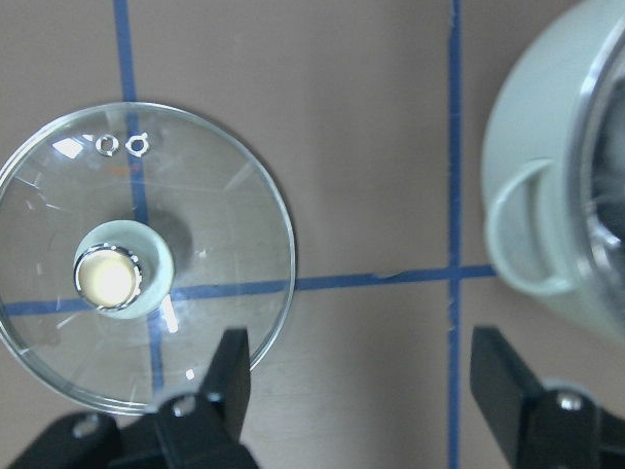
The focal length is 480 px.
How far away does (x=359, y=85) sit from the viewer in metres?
0.357

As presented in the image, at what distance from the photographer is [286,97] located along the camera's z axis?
1.174ft

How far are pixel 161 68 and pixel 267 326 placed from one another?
0.688 ft

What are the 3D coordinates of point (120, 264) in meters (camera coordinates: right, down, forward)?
(-0.123, 0.019, 0.312)

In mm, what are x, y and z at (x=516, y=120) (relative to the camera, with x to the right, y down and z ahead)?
(120, -67, 279)

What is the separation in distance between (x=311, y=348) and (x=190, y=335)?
96 millimetres

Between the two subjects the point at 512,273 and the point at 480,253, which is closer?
the point at 512,273

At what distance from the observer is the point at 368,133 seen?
362 mm

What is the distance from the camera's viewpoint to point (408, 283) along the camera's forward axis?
0.378 m

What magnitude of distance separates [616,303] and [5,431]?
1.469 ft

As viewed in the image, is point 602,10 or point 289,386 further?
point 289,386

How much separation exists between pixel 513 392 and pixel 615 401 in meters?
0.365

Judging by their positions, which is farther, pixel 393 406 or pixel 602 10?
pixel 393 406

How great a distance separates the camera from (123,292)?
31.3 centimetres

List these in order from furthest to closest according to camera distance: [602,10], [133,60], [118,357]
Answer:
[118,357]
[133,60]
[602,10]

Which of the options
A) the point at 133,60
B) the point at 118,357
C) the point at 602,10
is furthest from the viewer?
the point at 118,357

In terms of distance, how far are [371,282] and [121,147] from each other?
8.44 inches

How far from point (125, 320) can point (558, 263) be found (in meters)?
0.309

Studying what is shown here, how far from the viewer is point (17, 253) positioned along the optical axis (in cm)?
37.2

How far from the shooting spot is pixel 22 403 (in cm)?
38.9

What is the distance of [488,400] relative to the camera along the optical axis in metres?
0.132

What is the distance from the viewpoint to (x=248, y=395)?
5.65 inches

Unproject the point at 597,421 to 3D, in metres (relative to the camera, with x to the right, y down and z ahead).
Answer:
(0.059, 0.038, 0.097)
